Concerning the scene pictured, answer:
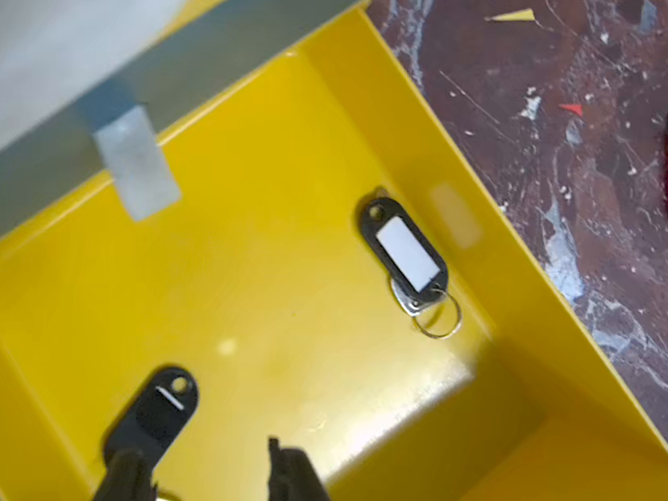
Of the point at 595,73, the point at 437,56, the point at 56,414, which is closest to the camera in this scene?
the point at 56,414

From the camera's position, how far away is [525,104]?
28.1 centimetres

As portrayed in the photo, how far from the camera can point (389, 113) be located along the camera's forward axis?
0.22 metres

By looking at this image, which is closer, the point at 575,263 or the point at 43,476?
the point at 43,476

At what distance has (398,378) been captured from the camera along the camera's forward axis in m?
0.26

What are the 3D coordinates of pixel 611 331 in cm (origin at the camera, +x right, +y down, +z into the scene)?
(12.0, 3.1, 28.8)

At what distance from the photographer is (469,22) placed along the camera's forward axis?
0.27 meters

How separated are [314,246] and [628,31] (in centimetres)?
18.8

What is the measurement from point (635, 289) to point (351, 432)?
146mm

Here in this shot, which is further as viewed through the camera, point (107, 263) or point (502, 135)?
point (502, 135)

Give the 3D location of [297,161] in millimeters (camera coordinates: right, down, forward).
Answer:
(-18, -38, 245)

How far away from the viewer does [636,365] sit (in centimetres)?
29.1

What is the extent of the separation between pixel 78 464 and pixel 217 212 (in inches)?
4.48

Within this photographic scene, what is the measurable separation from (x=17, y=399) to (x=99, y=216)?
0.08m

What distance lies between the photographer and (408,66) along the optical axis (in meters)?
0.27

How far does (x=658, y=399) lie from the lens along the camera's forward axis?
29.3 centimetres

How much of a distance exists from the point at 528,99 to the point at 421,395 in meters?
0.14

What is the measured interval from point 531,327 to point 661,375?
0.291 ft

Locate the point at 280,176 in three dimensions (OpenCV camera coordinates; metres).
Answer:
(-0.025, -0.031, 0.243)

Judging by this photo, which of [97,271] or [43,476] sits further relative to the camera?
[97,271]

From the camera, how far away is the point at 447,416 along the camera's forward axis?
0.26 m

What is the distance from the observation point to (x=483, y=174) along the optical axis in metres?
0.27

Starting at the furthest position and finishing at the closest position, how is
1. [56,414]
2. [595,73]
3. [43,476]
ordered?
[595,73], [56,414], [43,476]
